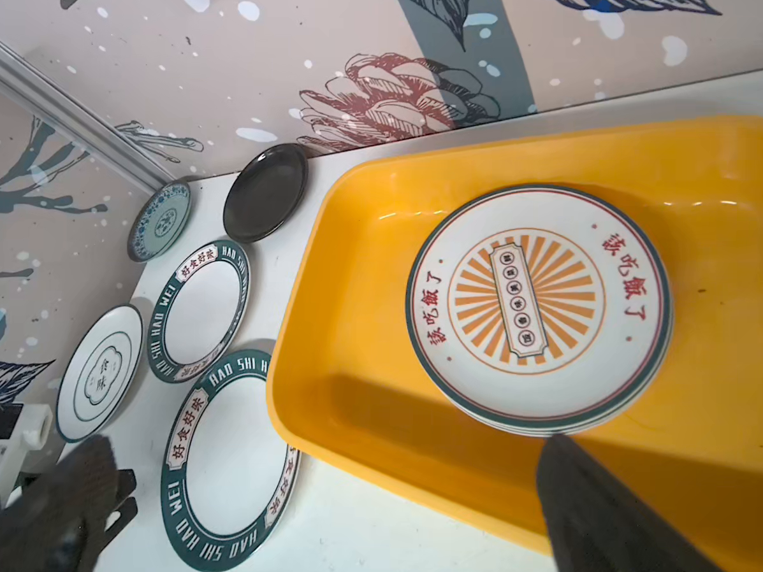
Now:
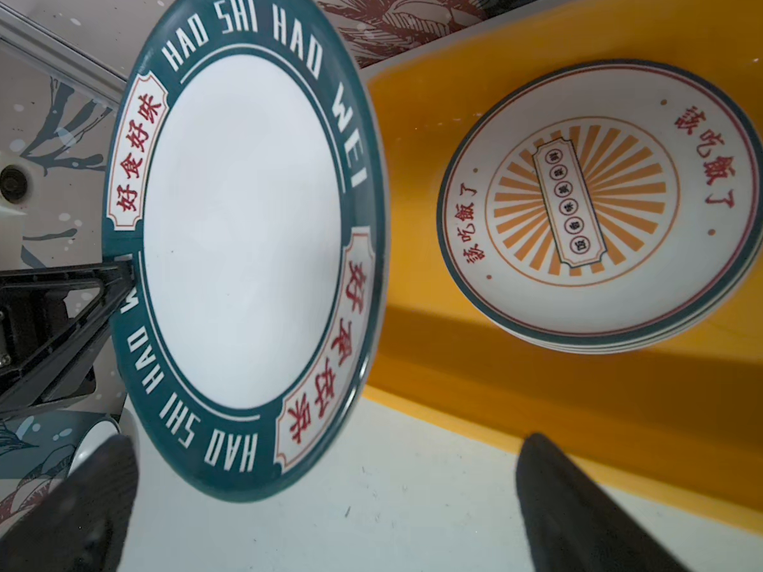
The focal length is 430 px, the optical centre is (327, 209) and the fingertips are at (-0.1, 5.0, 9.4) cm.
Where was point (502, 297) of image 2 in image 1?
[459, 378]
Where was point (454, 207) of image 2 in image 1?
[421, 291]
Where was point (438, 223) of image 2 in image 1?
[407, 305]
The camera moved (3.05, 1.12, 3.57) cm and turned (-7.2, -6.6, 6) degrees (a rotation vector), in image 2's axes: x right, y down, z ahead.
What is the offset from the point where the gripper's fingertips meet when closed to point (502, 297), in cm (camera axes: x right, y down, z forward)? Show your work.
Match in image 1: (459, 378)
Lens distortion: small
With the camera's turn undone = (459, 378) rotated by (7.2, 6.6, -6) degrees = (524, 307)
Parallax in x = 524 - 502 = 22 px
Pixels from centre = 524 - 327 = 197 px
Depth = (focal length × move right - pixels from centre × move ahead) / parallax = (430 × 3.05 - 197 × 3.57) / 22 = (1311.5 - 703.29) / 22 = 608.21 / 22 = 27.6 cm
Right of the camera ≈ 11.3 cm
Down from the camera ≈ 5.3 cm
From the fingertips = (right, down, depth) - fingertips = (11.3, 5.3, 27.6) - (-0.1, 5.0, 9.4) = (11.4, 0.3, 18.2) cm
Is that point where the fingertips would close? no
